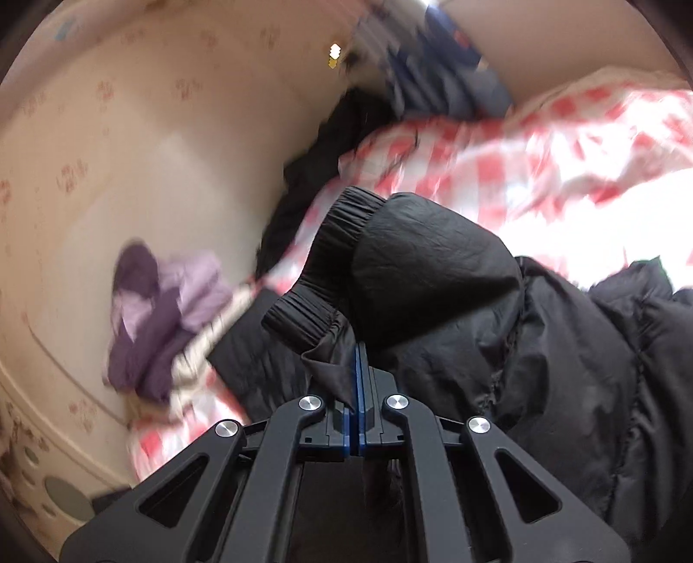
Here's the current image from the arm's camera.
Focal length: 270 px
Camera-to-pixel (x=306, y=228) range? 28 inches
what depth is pixel (x=156, y=149) at 27 inches
camera to pixel (x=391, y=283) distance pls 5 inches
What's the length of the vector from pixel (x=490, y=477) to pixel (x=156, y=149)? 42 inches
Estimate how far from the lens pixel (x=490, y=477) is. 2 inches
How far does the camera sit from pixel (x=465, y=200)? 18 inches
Pixel (x=175, y=272) or pixel (x=244, y=124), farther from camera? Pixel (x=244, y=124)
